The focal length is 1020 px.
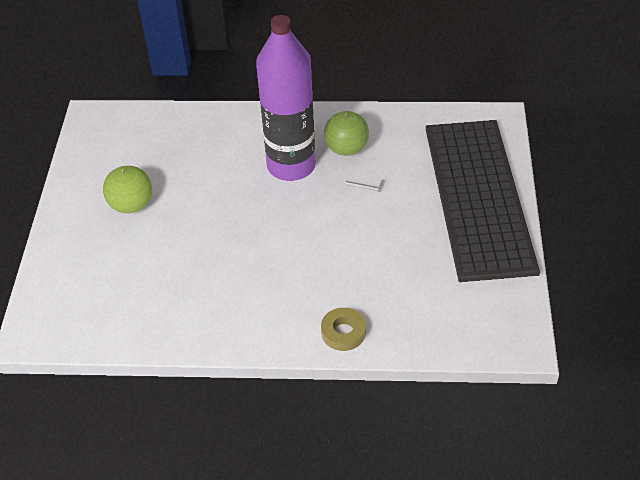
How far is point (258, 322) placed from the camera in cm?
158.8

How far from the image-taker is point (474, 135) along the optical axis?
71.72 inches

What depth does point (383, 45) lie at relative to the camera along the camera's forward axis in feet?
10.561

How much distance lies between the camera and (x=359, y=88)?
3.088m

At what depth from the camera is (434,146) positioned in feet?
5.941

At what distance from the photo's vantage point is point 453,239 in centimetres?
166.8

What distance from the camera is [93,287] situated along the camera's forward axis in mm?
1644

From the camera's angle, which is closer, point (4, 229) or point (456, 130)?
point (456, 130)

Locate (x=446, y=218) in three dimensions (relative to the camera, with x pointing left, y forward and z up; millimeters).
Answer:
(-211, 1700, 36)

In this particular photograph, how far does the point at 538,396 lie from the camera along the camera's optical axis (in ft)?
7.752

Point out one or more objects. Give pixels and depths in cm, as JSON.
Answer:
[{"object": "bottle", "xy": [286, 103], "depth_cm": 165.0}, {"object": "keyboard", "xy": [480, 202], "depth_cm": 171.5}]

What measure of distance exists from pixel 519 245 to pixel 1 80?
206.9 centimetres

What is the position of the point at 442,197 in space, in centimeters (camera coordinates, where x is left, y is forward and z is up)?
(-20.8, 173.0, 7.2)

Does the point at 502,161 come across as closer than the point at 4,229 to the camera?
Yes

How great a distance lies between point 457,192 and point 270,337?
0.422m

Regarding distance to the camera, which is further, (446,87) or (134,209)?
(446,87)

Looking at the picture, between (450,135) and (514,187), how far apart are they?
16.2 centimetres

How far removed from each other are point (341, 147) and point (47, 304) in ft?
1.847
